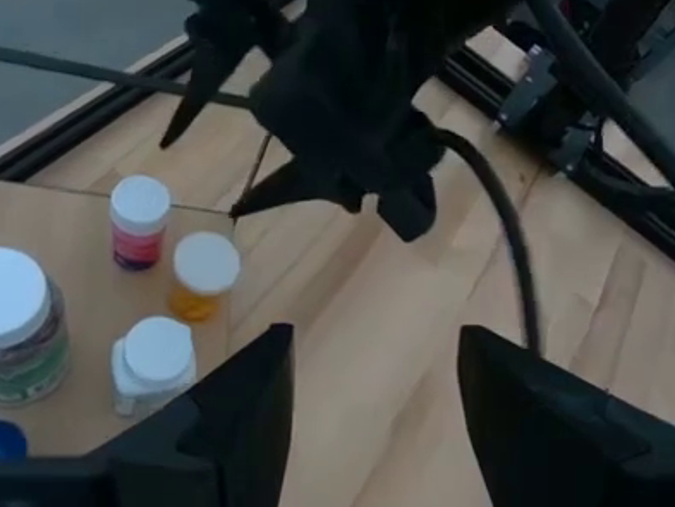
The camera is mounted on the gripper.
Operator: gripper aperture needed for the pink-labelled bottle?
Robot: I'd put it at 1.4 inches.
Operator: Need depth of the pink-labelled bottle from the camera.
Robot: Its depth is about 14.8 inches.
